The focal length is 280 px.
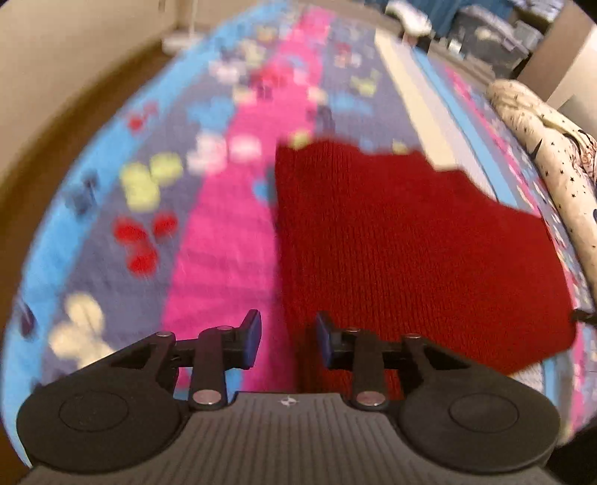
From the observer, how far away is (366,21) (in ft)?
4.586

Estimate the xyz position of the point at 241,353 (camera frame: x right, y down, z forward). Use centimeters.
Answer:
(-1.8, 3.7, 9.4)

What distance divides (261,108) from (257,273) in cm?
26.0

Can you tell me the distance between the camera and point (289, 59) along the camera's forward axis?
0.502 m

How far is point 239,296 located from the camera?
0.700 feet

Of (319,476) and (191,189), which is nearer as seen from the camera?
(319,476)

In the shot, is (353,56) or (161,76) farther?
(353,56)

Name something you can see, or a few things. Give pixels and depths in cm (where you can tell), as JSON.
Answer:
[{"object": "brown floor", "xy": [62, 147], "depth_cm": 82.4}, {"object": "cream star-print quilt", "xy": [556, 157]}, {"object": "flowered bedspread", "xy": [223, 231], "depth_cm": 24.0}, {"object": "red knitted garment", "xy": [403, 238]}]

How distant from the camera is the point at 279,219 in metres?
0.252

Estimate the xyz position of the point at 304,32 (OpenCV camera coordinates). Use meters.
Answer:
(0.041, -0.675, 0.673)

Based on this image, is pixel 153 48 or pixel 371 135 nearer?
pixel 371 135

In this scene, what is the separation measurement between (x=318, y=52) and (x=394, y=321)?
688 mm

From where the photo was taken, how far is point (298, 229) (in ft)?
0.785

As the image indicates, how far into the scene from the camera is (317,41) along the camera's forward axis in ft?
2.124

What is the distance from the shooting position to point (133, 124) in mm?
286

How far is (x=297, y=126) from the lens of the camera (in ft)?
1.187

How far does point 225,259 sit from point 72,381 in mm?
177

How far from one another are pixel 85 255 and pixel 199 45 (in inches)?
21.22
